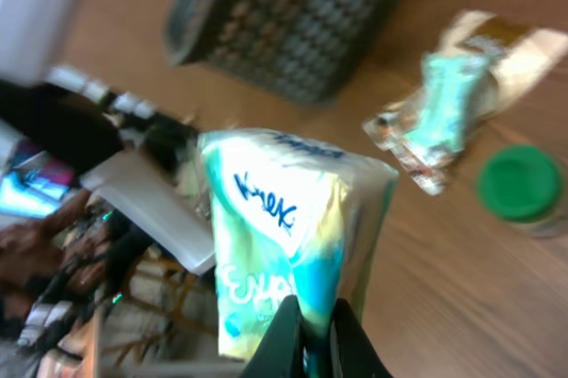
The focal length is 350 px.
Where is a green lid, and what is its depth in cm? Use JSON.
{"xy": [520, 178], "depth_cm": 28.6}
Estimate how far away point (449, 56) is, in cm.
44.8
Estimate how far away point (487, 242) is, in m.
0.374
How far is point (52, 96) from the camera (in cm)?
31.8
